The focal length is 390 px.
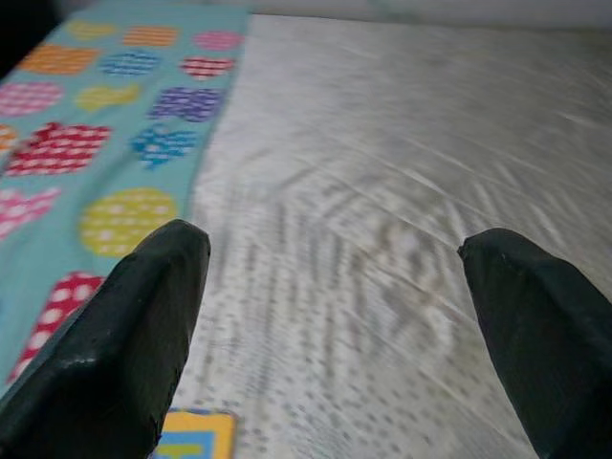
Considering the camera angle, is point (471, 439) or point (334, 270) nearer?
point (471, 439)

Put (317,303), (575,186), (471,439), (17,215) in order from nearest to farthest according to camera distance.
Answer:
1. (471,439)
2. (317,303)
3. (17,215)
4. (575,186)

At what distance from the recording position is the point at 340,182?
67.1cm

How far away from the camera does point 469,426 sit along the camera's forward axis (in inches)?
15.66

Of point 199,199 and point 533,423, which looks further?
point 199,199

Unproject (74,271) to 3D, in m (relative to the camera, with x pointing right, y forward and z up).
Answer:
(-0.304, 0.501, -0.058)

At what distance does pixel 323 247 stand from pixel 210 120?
0.394m

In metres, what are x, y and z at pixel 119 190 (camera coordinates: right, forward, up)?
(-0.300, 0.615, 0.056)

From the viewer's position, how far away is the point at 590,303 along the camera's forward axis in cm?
6.6

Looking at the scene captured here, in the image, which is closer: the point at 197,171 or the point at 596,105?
the point at 197,171

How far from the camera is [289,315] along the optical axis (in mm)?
482

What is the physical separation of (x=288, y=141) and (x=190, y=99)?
0.828 feet

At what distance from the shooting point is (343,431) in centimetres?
39.0

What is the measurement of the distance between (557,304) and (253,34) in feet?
3.990

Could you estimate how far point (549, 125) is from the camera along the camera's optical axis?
0.860 metres

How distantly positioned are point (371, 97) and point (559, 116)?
1.434ft

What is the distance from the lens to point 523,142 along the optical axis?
0.801 metres

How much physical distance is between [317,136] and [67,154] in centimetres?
45.2

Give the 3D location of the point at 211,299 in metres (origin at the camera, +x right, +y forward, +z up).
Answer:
(-0.122, 0.491, -0.093)

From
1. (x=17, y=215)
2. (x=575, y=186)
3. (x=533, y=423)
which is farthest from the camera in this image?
(x=575, y=186)

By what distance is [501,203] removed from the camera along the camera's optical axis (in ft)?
2.151

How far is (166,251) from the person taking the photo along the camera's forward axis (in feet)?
0.253

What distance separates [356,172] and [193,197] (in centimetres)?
28.2
